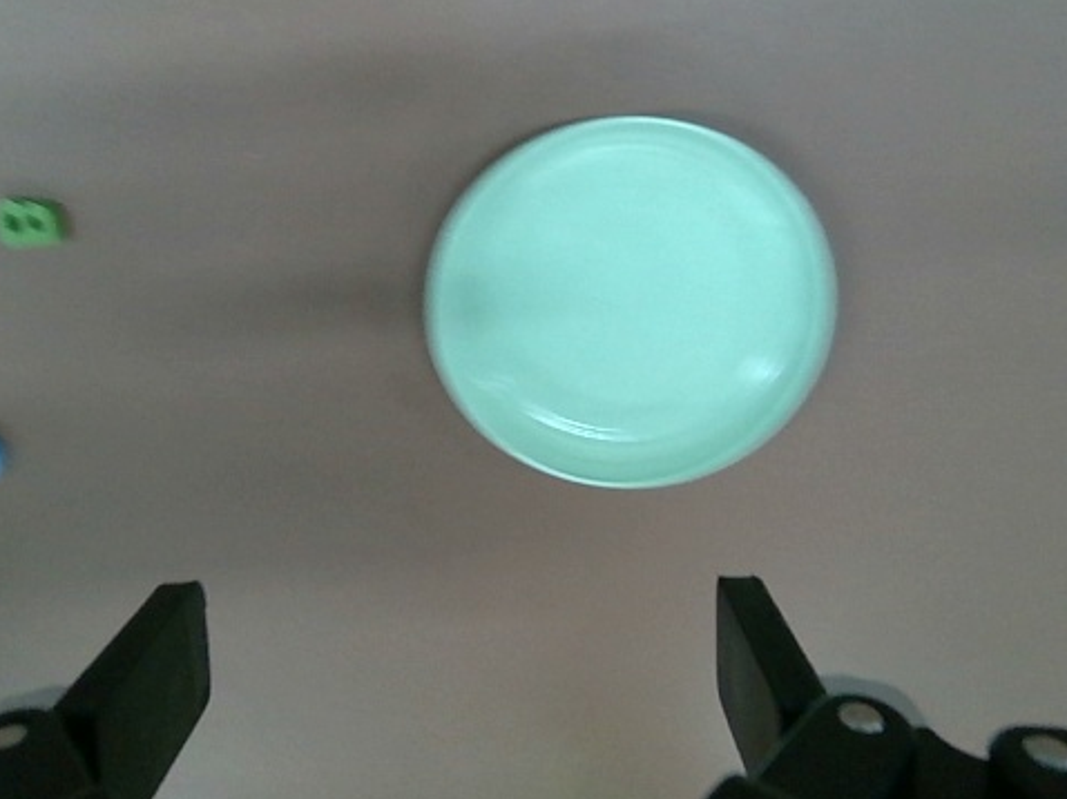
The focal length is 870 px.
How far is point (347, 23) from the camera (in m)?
0.414
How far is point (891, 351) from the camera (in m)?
0.456
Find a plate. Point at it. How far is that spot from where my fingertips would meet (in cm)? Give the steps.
Where the fingertips would meet: at (461, 595), depth ≈ 16.4 cm
Plate: at (630, 293), depth ≈ 44.7 cm
Forward = object depth - fingertip depth = 44.7 - 16.4 = 28.3 cm
Right of the fingertips ≈ 6.8 cm
Down from the fingertips ≈ -5.3 cm
Total distance = √(forward² + right² + down²) = √(28.3² + 6.8² + (-5.3)²) = 29.6 cm
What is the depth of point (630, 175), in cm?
42.6
